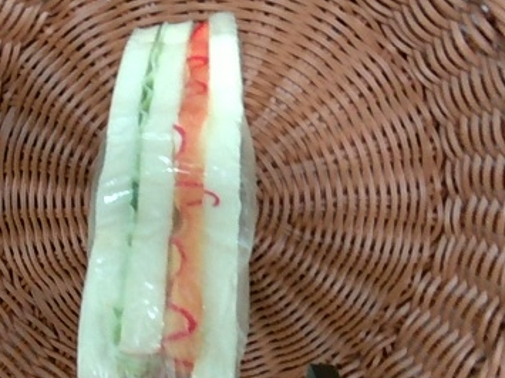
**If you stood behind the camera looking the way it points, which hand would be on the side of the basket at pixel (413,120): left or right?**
right

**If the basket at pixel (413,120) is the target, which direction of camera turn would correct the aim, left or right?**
right

